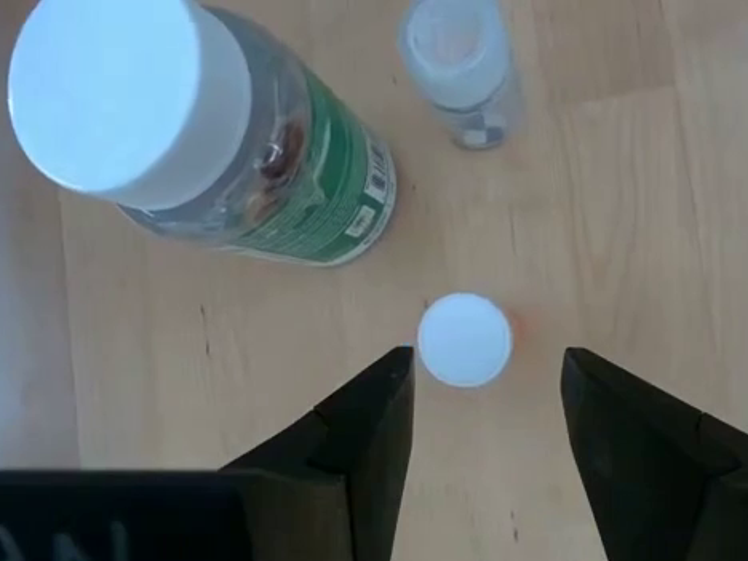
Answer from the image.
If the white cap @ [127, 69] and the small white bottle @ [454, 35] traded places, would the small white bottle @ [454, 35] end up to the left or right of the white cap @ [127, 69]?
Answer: left
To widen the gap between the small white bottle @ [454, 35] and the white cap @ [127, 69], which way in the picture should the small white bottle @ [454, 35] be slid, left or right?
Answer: right
